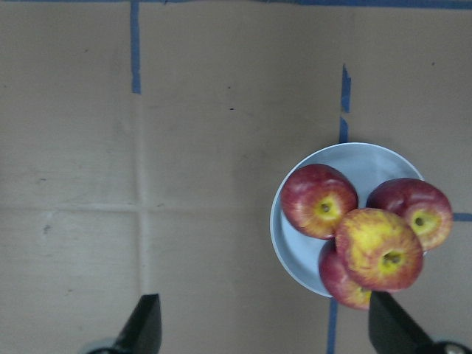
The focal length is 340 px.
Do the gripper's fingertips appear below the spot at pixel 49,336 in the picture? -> no
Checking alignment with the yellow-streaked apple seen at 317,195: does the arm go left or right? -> right
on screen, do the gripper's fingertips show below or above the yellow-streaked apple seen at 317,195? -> below
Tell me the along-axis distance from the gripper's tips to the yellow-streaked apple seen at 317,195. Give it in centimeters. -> 17.1 centimeters
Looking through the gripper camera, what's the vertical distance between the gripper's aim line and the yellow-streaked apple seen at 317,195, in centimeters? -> 2.2 centimeters up
